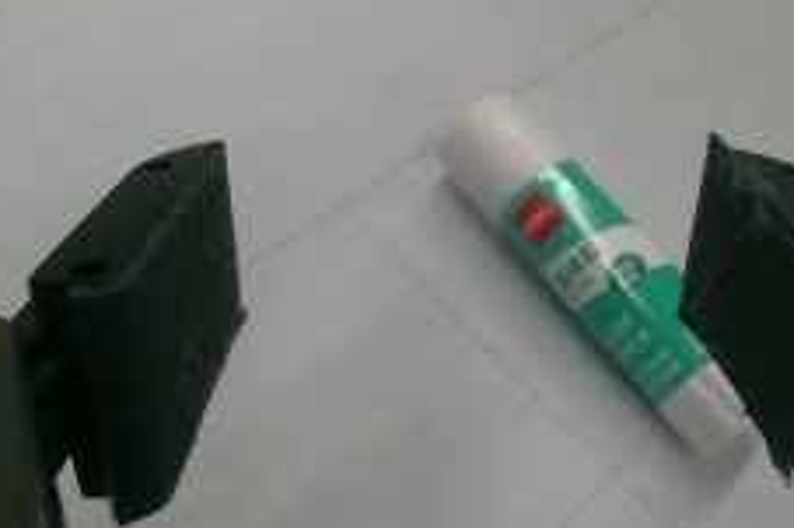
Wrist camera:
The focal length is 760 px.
Q1. Give your best guess for how wide the green-and-white glue stick at 599,264 is. I need it in inches. Just the number.
A1. 0.9

Q2. What is the length of the green-and-white glue stick at 599,264 at its widest or tallest, whichever is longer (inches)? Just the number.
A2. 3.7

